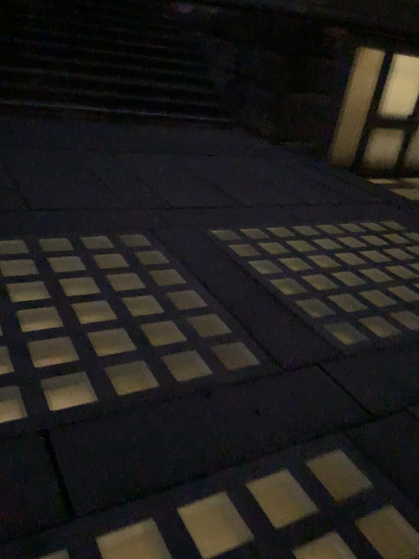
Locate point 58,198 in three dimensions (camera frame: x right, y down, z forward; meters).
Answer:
(-1.20, -0.64, 3.93)

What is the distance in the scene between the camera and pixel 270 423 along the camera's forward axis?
2.05 meters

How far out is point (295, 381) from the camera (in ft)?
7.65

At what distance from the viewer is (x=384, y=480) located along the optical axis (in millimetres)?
1882

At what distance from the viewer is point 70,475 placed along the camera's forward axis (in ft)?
5.46

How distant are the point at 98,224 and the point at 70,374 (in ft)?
5.59

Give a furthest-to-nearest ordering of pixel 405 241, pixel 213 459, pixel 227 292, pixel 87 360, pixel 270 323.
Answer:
pixel 405 241, pixel 227 292, pixel 270 323, pixel 87 360, pixel 213 459

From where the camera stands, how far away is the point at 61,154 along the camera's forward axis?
4.91 meters

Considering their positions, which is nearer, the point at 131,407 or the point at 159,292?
the point at 131,407

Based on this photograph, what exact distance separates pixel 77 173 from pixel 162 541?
366 centimetres

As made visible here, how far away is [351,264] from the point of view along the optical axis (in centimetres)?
374

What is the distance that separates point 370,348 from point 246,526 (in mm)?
1406

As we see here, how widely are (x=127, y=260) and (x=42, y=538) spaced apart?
194 cm

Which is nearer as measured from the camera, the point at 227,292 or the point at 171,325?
the point at 171,325

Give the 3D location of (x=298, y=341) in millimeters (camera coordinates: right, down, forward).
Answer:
(473, 334, 2652)

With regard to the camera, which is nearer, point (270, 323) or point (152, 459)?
point (152, 459)

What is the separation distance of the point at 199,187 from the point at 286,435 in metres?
3.26

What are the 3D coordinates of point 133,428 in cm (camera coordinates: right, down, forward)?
(-29, 57, 190)

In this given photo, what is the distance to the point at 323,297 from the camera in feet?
10.4

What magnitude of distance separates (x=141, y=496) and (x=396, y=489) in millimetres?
941

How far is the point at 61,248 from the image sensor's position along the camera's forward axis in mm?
3188

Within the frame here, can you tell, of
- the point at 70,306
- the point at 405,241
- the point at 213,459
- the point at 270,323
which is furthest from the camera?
the point at 405,241

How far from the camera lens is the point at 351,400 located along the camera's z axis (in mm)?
2272
